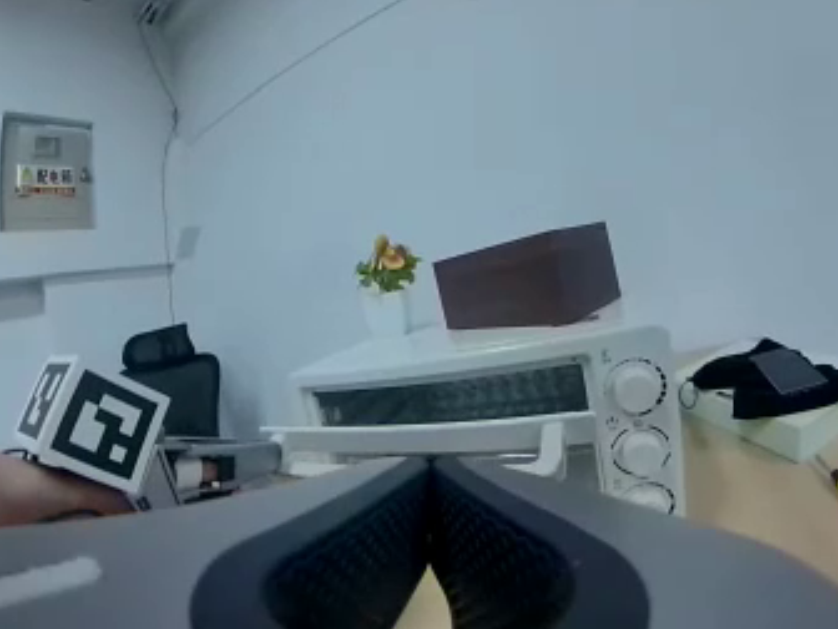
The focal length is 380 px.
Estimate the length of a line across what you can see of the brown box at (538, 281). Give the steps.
True size ≈ 21.7 cm
Opposite edges: (443, 302), (611, 266)
Size in pixels = √((611 − 443)² + (302 − 266)²) = 172 px
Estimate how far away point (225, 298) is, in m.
1.69
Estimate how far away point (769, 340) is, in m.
0.58
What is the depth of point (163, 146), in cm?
172.0
